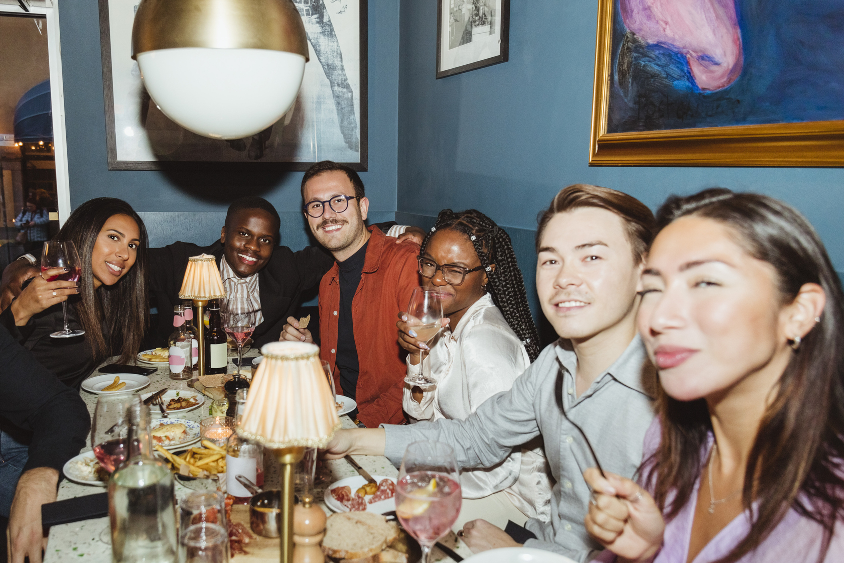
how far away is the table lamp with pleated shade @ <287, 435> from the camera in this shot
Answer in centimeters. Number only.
73.7
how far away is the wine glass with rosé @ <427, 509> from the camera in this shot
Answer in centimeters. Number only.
81.4
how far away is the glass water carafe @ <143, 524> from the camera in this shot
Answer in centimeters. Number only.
86.9
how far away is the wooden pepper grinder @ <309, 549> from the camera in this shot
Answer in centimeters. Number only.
85.1
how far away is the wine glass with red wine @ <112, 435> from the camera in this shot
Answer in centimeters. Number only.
104.2
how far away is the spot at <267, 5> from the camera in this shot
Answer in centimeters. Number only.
102.7
